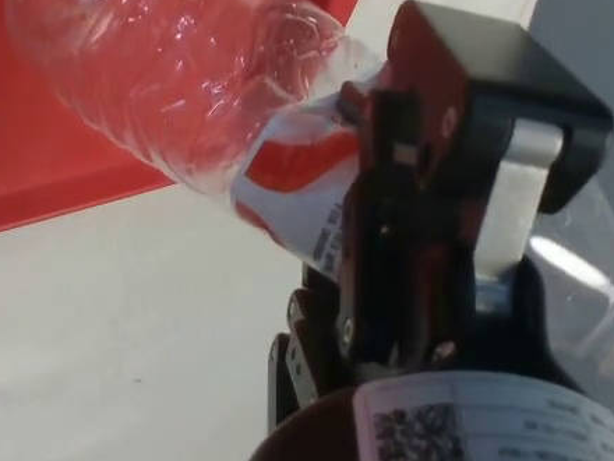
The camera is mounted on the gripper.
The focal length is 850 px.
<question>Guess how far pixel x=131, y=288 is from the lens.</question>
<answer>Its depth is about 19.1 in.</answer>
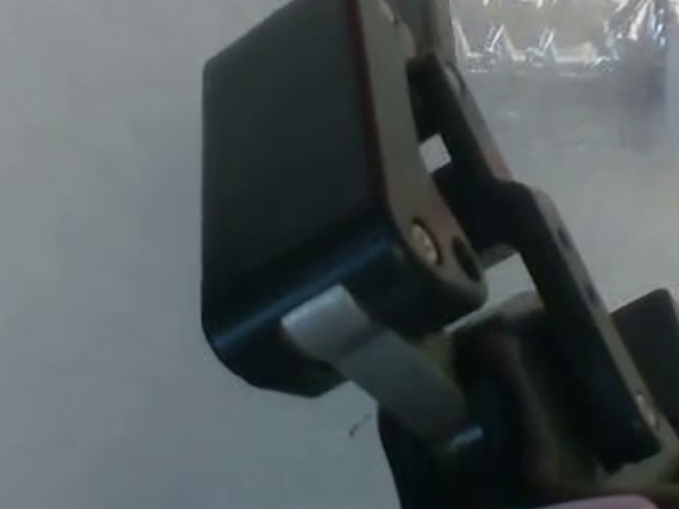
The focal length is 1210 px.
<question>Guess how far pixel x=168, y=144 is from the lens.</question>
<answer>Its depth is about 16.3 in.</answer>
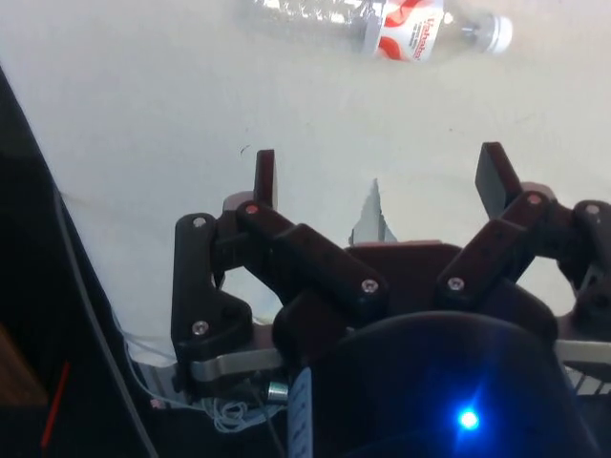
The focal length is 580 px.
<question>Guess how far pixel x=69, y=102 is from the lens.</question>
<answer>Its depth is about 23.6 in.</answer>
